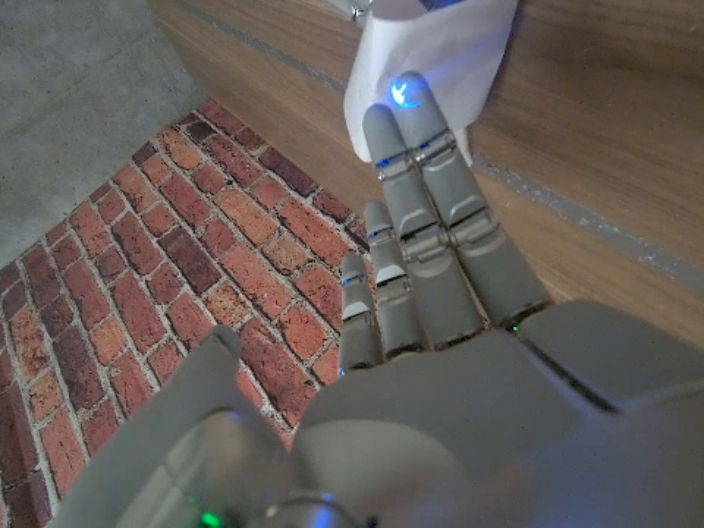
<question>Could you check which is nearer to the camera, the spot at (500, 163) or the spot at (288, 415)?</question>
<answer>The spot at (500, 163)</answer>
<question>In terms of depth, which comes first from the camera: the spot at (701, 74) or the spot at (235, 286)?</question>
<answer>The spot at (701, 74)</answer>
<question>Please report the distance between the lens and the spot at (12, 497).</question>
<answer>50.1 centimeters</answer>
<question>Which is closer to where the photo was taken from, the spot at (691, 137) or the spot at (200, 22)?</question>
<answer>The spot at (691, 137)</answer>
